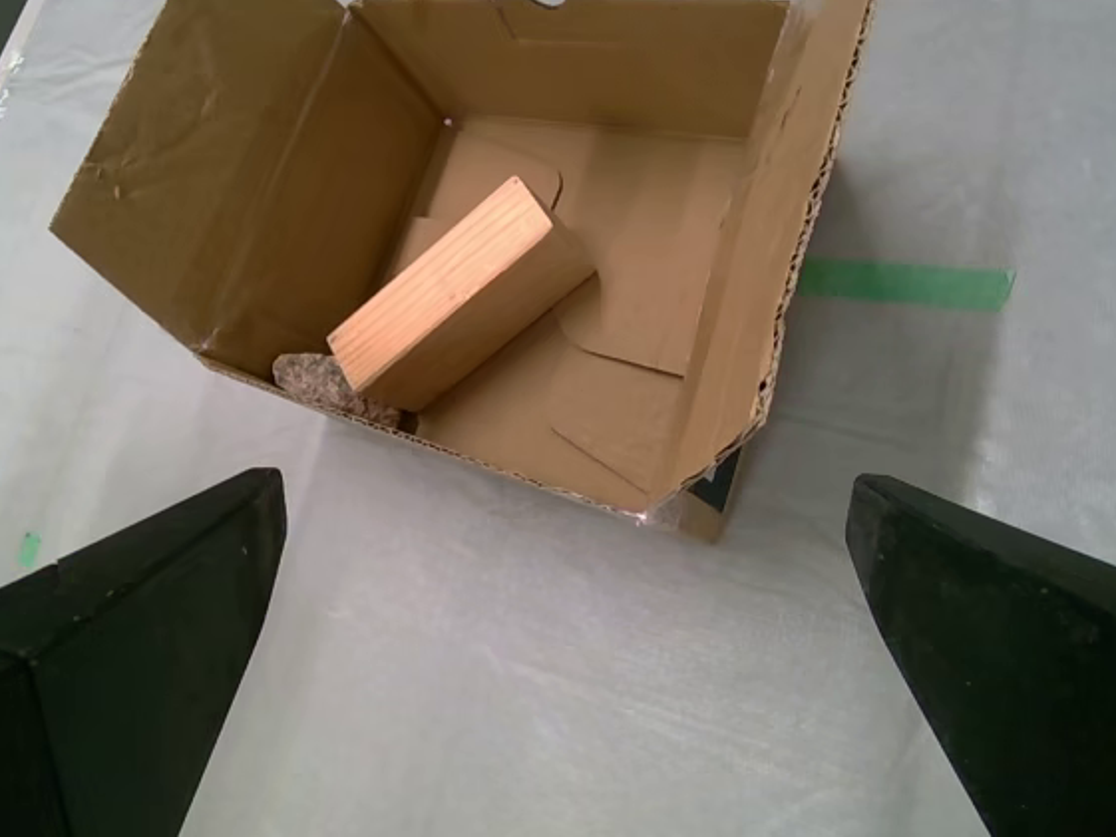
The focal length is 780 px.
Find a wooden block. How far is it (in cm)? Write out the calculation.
Location: (508, 261)
Edge pixels: (355, 389), (555, 222)
Size in pixels = √((555 - 355)² + (389 - 222)²) = 261 px
True size ≈ 12.1 cm
Distance = focal length · true size / size in pixels = 780 · 12.1 / 261 = 36.2 cm
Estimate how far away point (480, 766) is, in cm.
34.7
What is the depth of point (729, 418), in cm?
20.4
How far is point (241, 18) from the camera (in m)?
0.35
